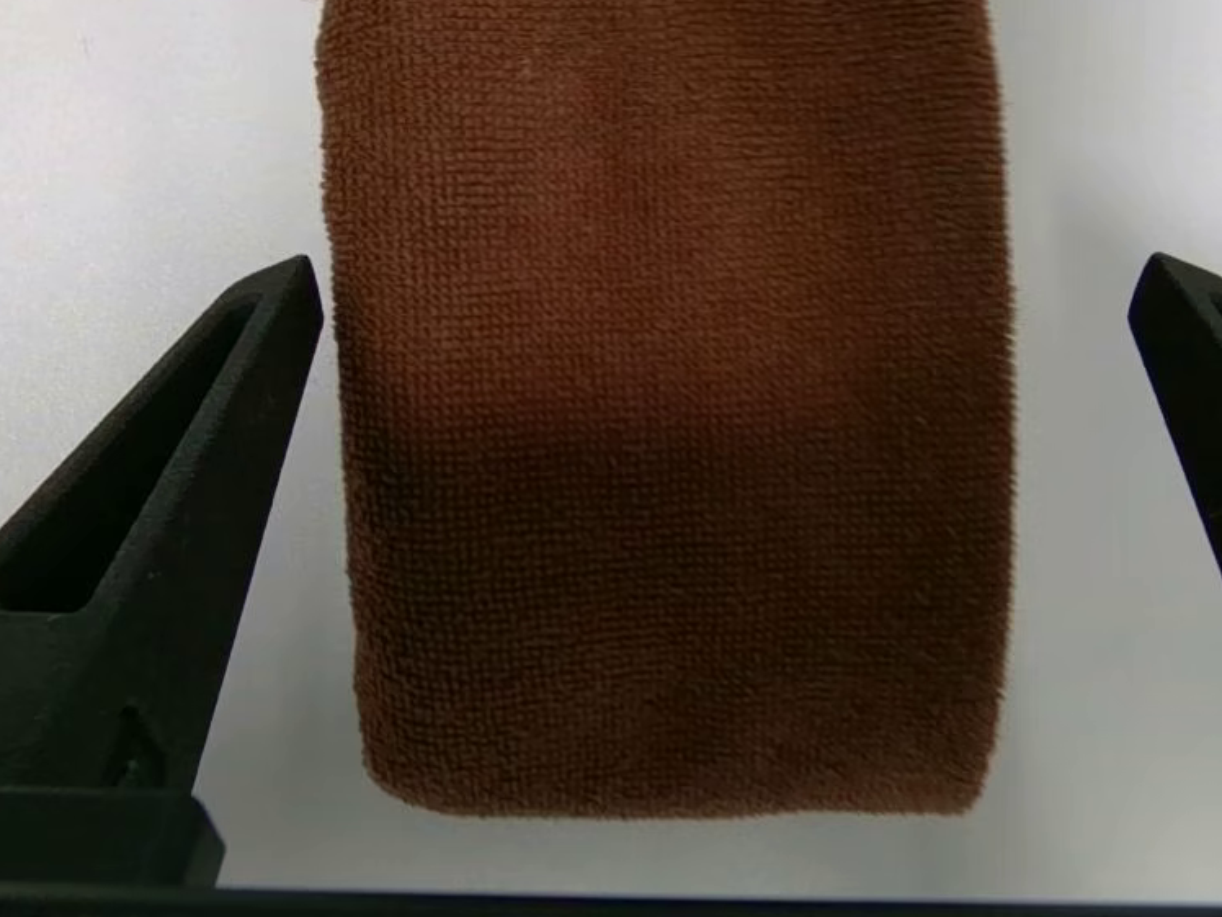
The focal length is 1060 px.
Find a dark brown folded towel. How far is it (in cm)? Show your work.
Location: (662, 151)
Edges: (335, 330), (1014, 314)
Size in pixels = √((1014 − 335)² + (330 − 314)²) = 679 px
True size ≈ 8.0 cm
Distance from the camera = focal length × true size / size in pixels = 1060 × 8.0 / 679 = 12.5 cm
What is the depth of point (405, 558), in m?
0.12
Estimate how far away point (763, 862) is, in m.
0.17
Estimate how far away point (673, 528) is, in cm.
12.4
